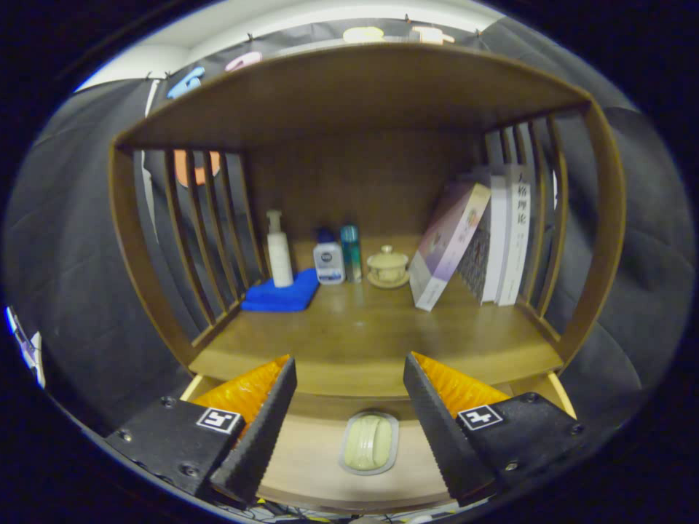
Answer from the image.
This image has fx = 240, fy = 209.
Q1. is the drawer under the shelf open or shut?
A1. open

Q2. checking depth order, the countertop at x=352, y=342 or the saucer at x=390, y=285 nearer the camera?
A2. the countertop

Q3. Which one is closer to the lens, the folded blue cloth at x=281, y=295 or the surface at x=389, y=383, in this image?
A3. the surface at x=389, y=383

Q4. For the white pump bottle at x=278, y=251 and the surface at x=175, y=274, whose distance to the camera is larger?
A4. the surface at x=175, y=274

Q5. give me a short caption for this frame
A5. Gripper facing a small wooden shelf

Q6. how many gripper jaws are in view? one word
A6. two

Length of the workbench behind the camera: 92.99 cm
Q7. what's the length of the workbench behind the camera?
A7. The workbench behind the camera is 92.99 cm long.

